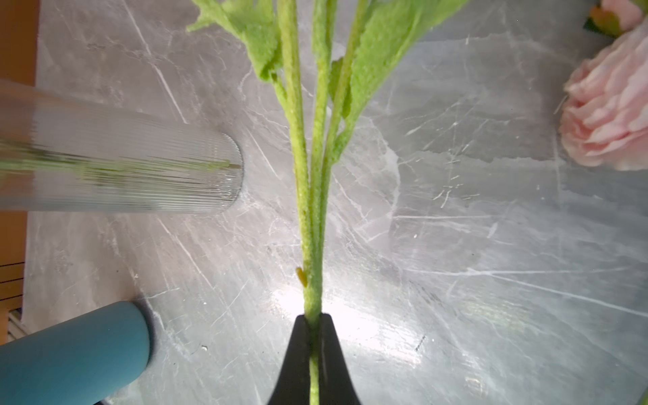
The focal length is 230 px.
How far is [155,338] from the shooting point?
11.99 inches

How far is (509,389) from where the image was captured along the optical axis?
15.2 cm

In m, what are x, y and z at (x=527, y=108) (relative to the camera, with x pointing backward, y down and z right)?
(-0.149, -0.053, 0.139)

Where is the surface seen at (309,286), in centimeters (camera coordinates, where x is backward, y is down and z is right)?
(-8.6, 3.2, -0.2)

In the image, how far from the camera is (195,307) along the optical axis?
0.897 ft

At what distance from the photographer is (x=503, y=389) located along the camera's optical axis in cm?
15.3

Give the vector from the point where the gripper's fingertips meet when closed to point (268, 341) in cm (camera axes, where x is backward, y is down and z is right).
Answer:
(-13.6, 8.8, -4.7)

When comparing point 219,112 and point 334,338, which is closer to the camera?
point 334,338

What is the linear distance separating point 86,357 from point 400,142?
380 millimetres

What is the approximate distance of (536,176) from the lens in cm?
14.7

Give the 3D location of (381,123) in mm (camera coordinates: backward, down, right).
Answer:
(-188, -55, 54)

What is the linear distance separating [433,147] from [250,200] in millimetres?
177

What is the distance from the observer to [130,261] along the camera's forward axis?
0.33 m

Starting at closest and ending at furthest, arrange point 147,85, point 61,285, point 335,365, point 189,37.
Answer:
point 335,365 < point 189,37 < point 147,85 < point 61,285

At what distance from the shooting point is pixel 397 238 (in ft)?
0.60

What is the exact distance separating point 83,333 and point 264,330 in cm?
21.0

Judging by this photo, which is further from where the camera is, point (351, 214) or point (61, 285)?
point (61, 285)

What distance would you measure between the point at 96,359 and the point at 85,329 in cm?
3.4

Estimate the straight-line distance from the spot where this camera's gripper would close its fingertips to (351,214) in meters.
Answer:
0.11

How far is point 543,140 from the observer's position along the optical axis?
146 mm

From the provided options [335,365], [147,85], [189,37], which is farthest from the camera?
[147,85]

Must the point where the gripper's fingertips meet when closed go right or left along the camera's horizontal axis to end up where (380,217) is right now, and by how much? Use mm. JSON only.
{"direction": "right", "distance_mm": 54}

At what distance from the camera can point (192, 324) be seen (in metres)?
0.28

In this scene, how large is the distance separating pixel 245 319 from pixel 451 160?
24.0 cm

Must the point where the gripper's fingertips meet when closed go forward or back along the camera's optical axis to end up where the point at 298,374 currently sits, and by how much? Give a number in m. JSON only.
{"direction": "back", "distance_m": 0.030}

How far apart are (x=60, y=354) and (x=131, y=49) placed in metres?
0.37

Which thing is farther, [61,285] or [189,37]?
[61,285]
